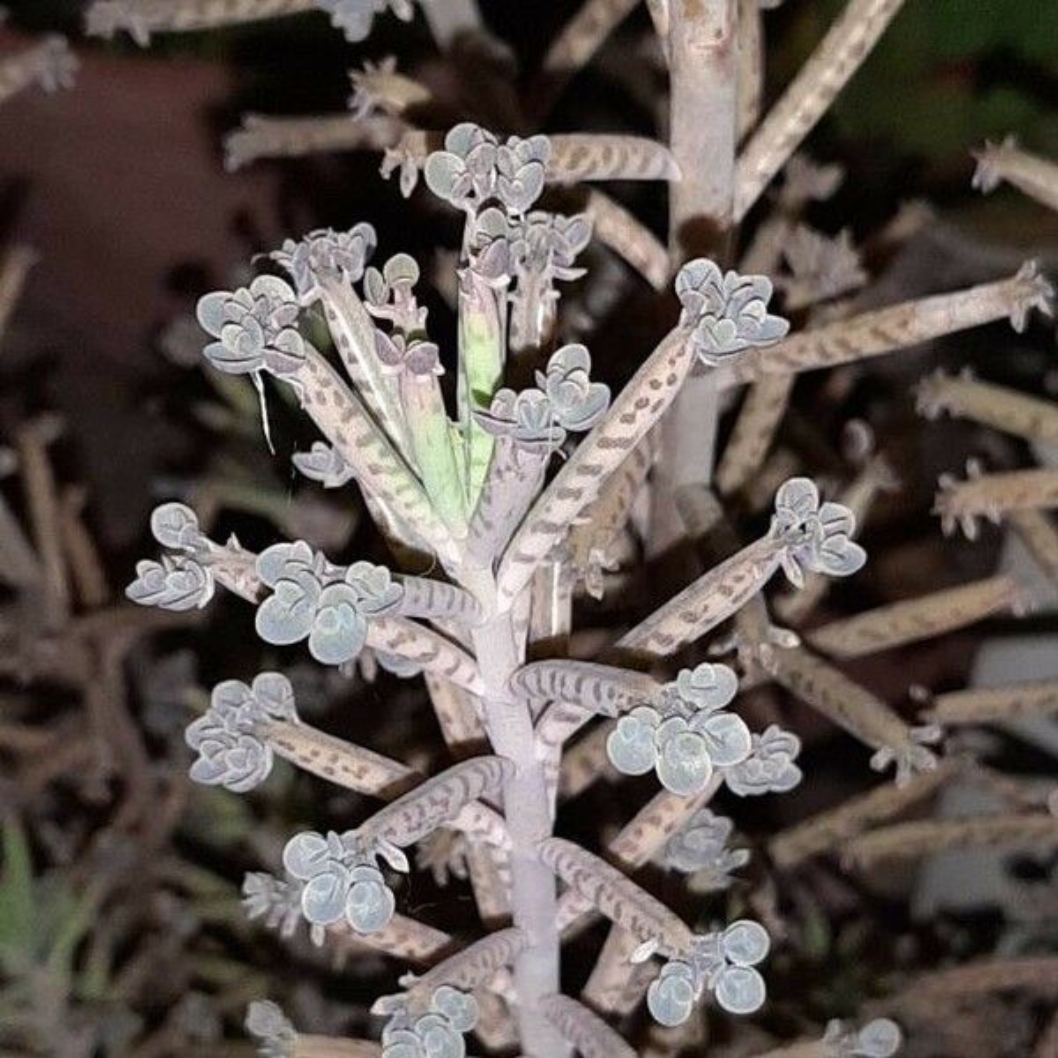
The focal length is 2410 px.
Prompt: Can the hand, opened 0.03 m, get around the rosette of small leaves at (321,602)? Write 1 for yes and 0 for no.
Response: 1

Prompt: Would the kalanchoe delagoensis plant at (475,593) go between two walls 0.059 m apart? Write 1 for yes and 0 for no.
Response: 0

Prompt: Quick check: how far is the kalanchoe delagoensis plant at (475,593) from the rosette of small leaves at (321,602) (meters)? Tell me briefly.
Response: About 0.033 m.

